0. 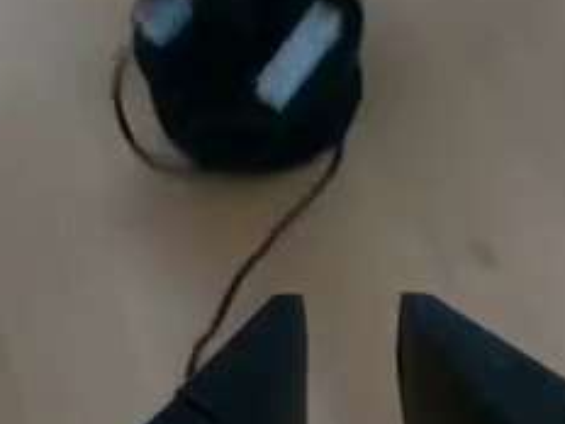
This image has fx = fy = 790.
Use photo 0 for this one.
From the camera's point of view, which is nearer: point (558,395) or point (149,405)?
point (558,395)
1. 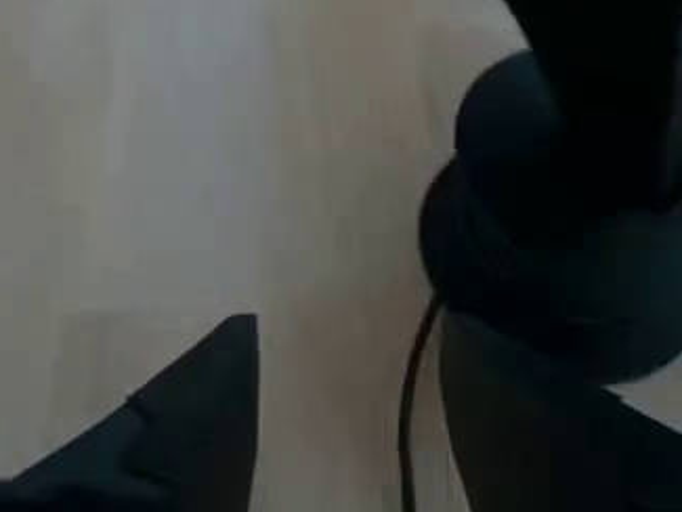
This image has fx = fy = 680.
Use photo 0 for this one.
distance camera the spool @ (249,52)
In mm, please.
around 230 mm
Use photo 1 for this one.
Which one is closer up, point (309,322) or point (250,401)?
point (250,401)
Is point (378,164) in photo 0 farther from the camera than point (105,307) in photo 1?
yes
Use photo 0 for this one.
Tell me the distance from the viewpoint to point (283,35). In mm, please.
around 231 mm
